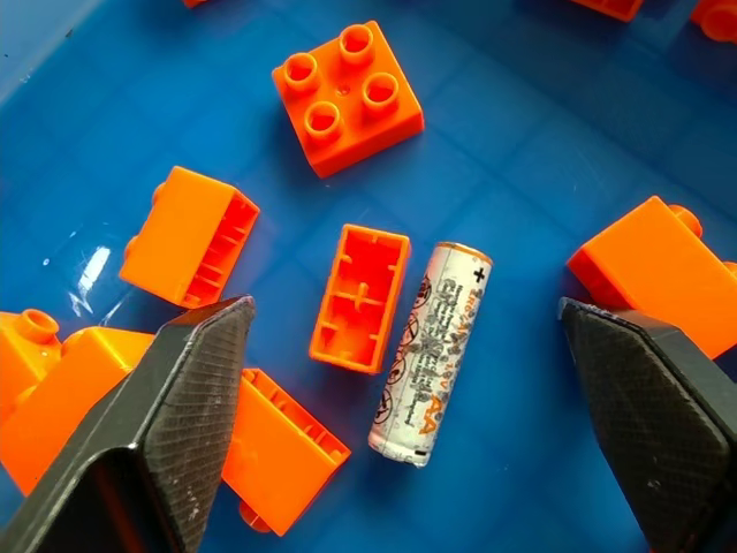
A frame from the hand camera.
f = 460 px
Can you work out the 3D position of the battery relative to the camera? Please use x right, y down, z forward and give the numbers in centimetres.
(1.5, 1.6, 9.4)

